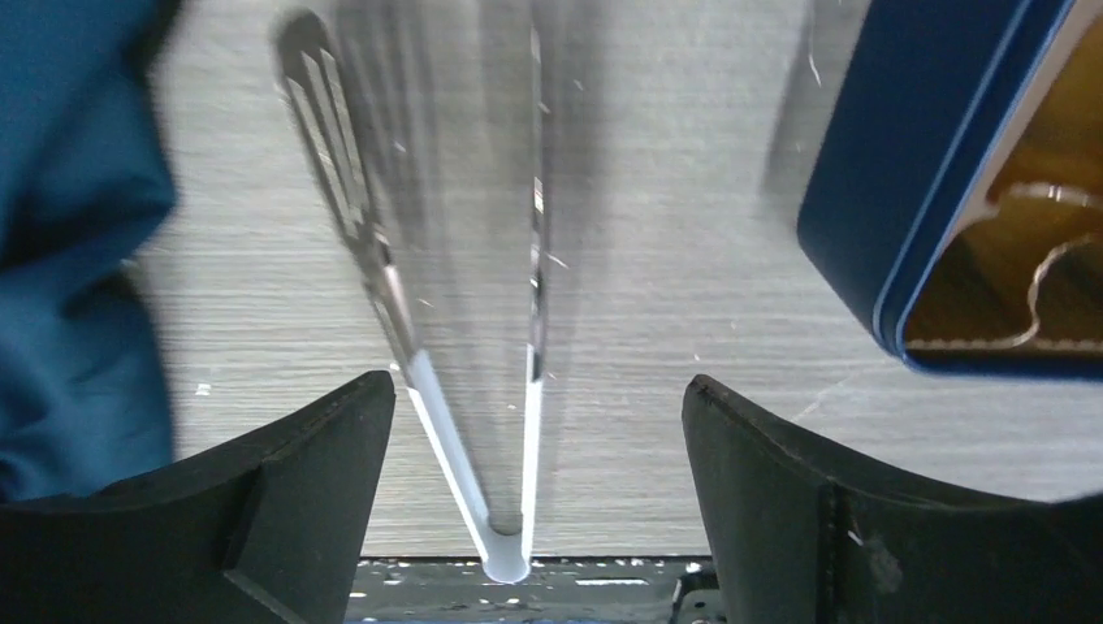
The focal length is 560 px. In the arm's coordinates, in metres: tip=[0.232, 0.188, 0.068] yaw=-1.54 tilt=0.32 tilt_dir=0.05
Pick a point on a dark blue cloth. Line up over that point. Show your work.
Dark blue cloth: pixel (86, 182)
Spot straight below the gripper: (536, 283)
Error right in the image ~ -0.130 m
Error up in the image ~ 0.042 m
Image right, in the arm's axes = (cos(yaw), sin(yaw)) = (cos(-1.54), sin(-1.54)) = (0.031, -1.000)
Image up, in the arm's axes = (-sin(yaw), cos(yaw)) = (1.000, 0.031)
Move = error right * image right + error up * image up = -0.130 * (0.031, -1.000) + 0.042 * (1.000, 0.031) = (0.038, 0.131) m
New position = tip + move = (0.232, 0.188) + (0.038, 0.131) = (0.270, 0.319) m
Length of the move = sqrt(0.038**2 + 0.131**2) = 0.136 m
Lined up before moving (within 0.02 m)? 0.136 >= 0.02, so no
